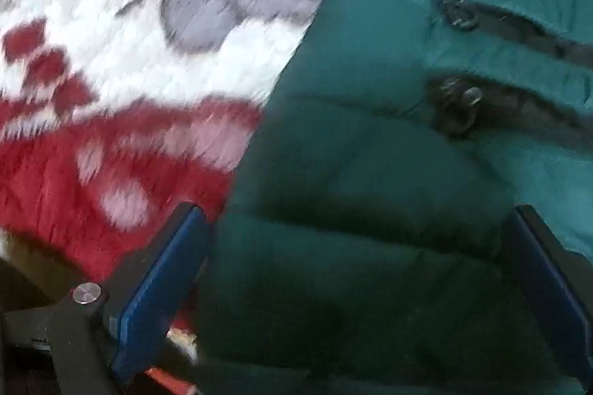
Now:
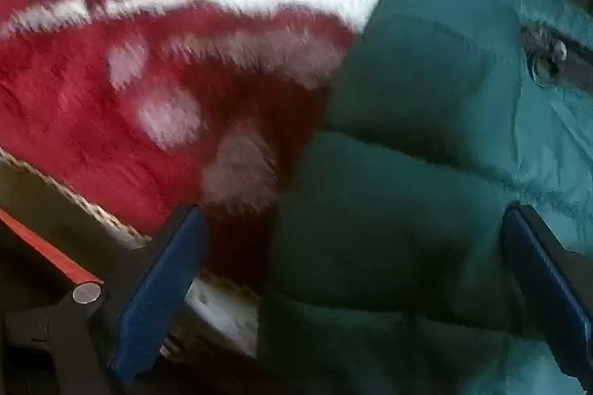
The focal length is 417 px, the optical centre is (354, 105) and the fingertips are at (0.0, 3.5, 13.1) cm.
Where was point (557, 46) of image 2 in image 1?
[468, 93]
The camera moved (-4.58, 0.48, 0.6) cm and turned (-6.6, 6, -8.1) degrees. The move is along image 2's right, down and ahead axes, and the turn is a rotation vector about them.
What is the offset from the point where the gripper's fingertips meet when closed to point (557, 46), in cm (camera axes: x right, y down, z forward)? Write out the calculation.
Same point in image 1: (468, 93)
Lens distortion: too large to triangulate
Estimated depth ≈ 13.6 cm
Right of the camera ≈ 7.3 cm
Down from the camera ≈ -2.1 cm
Offset = (right, down, depth) - fingertips = (7.3, -2.1, 13.6) - (0.0, 3.5, 13.1) = (7.3, -5.6, 0.5) cm
Between the fingers? no
